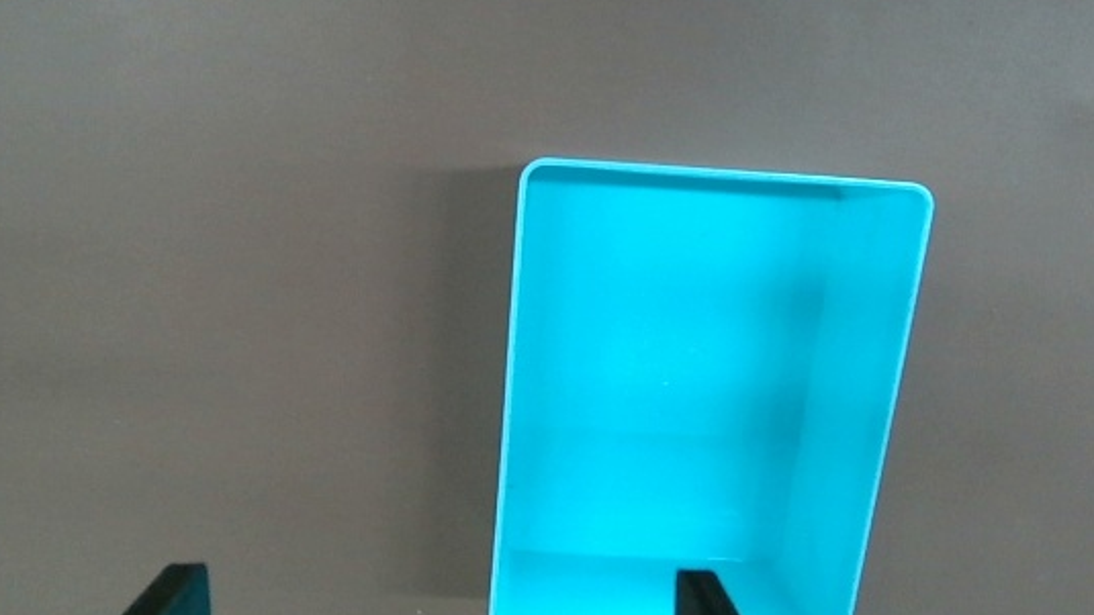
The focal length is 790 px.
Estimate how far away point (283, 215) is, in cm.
55.2
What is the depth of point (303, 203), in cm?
55.0
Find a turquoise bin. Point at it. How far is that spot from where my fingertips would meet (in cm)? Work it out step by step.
Where the fingertips would meet: pixel (449, 587), depth ≈ 16.4 cm
Turquoise bin: pixel (712, 317), depth ≈ 57.2 cm
Forward = object depth - fingertip depth = 57.2 - 16.4 = 40.8 cm
Right of the fingertips ≈ 16.3 cm
Down from the fingertips ≈ -4.7 cm
Distance = √(forward² + right² + down²) = √(40.8² + 16.3² + (-4.7)²) = 44.2 cm
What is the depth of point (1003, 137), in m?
0.545
